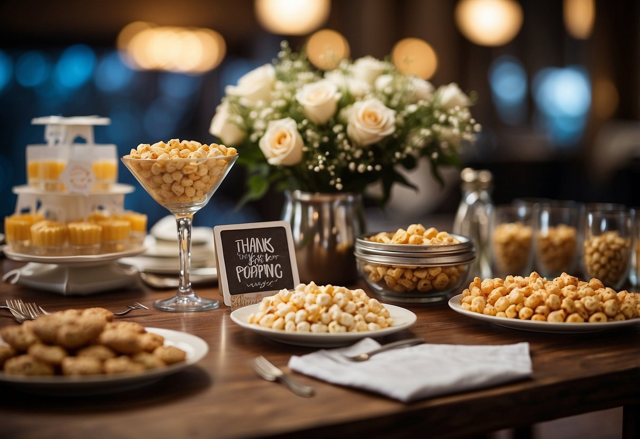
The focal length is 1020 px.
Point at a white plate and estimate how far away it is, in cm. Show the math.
Position in the image: (323, 337)
Edge pixels: (231, 318), (412, 324)
Size in the image = √((412 - 231)² + (324 - 318)²) = 181 px
Actual size ≈ 18.8 cm
Depth = focal length · actual size / size in the image = 1020 · 18.8 / 181 = 105.9 cm
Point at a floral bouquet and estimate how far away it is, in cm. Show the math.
Position in the image: (338, 124)
Edge pixels: (212, 126), (477, 124)
Size in the image = √((477 - 212)² + (126 - 124)²) = 265 px
Actual size ≈ 36.8 cm
Depth = focal length · actual size / size in the image = 1020 · 36.8 / 265 = 141.6 cm
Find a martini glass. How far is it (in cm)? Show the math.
Position in the image: (183, 207)
Edge pixels: (180, 158), (188, 310)
Size in the image = √((188 - 180)² + (310 - 158)²) = 152 px
Actual size ≈ 17.7 cm
Depth = focal length · actual size / size in the image = 1020 · 17.7 / 152 = 118.8 cm
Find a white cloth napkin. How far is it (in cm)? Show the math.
Position in the image: (419, 369)
Edge pixels: (292, 369), (531, 366)
Size in the image = √((531 - 292)² + (369 - 366)²) = 239 px
Actual size ≈ 22.8 cm
Depth = focal length · actual size / size in the image = 1020 · 22.8 / 239 = 97.3 cm
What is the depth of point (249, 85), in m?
1.43
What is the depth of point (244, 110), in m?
1.46
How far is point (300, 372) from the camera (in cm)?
99.1
